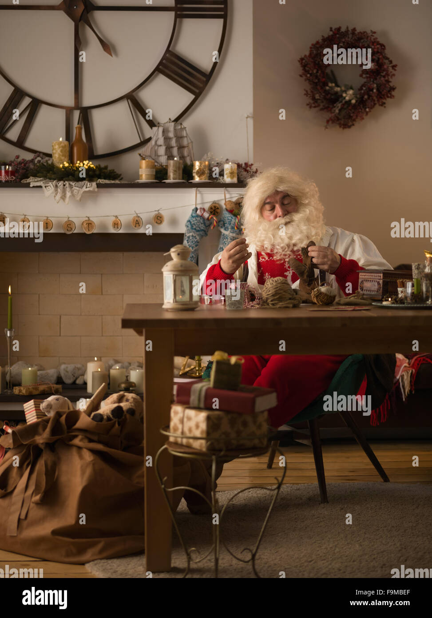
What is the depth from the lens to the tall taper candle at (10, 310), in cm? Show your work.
Edges: (9, 285), (9, 330)
True size across the view ≈ 22.1 cm
Apparent size = 330 - 285 = 45 px
Focal length ≈ 620 px
Distance from the camera = focal length * true size / apparent size = 620 * 22.1 / 45 = 304.5 cm
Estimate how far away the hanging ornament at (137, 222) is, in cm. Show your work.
Edges: (137, 213), (137, 229)
True size across the view ≈ 9.2 cm
Apparent size = 229 - 213 = 16 px
Distance from the camera = focal length * true size / apparent size = 620 * 9.2 / 16 = 356.5 cm
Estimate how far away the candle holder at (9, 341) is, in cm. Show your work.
Edges: (9, 328), (9, 393)
True size across the view ≈ 36.0 cm
Apparent size = 393 - 328 = 65 px
Distance from the camera = focal length * true size / apparent size = 620 * 36.0 / 65 = 343.4 cm
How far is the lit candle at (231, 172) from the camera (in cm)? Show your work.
Edges: (230, 162), (230, 183)
True size across the view ≈ 12.2 cm
Apparent size = 183 - 162 = 21 px
Distance from the camera = focal length * true size / apparent size = 620 * 12.2 / 21 = 360.2 cm
